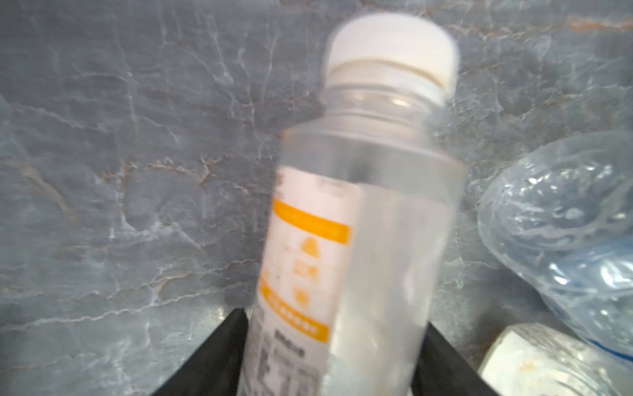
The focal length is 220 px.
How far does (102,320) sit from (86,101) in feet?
0.284

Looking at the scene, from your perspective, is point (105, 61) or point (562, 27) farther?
point (562, 27)

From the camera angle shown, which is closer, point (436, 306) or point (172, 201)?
point (172, 201)

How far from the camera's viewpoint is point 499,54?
0.110 metres

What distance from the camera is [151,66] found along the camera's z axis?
87mm

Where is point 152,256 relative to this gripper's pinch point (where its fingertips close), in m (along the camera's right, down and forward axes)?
(-0.073, -0.025, 0.002)

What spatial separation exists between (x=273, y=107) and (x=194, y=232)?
0.204 feet

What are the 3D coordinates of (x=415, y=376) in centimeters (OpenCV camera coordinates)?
(3.5, 6.2, 8.1)

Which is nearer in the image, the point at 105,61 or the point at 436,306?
the point at 105,61

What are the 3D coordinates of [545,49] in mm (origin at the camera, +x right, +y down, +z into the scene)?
(116, -70, 113)

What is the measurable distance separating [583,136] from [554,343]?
10.5cm

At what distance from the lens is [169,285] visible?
100 millimetres

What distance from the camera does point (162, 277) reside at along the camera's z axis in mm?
99

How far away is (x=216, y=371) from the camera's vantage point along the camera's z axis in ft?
0.227

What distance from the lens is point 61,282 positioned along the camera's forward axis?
9.3 centimetres

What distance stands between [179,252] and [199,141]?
0.047 metres

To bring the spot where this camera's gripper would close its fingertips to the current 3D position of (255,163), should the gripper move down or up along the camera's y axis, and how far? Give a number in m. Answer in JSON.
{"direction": "up", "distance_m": 0.064}

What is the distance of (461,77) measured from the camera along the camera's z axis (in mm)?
108

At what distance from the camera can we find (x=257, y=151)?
98 millimetres

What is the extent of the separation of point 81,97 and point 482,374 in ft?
0.727

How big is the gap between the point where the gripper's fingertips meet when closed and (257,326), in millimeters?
38

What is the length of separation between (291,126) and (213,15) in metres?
0.049

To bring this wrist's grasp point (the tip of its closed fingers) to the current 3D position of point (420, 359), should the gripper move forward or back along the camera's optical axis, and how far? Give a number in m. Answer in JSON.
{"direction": "back", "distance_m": 0.019}

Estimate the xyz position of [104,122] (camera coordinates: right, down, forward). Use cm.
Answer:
(-8.4, -2.7, 8.7)

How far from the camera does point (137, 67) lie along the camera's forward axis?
0.086m
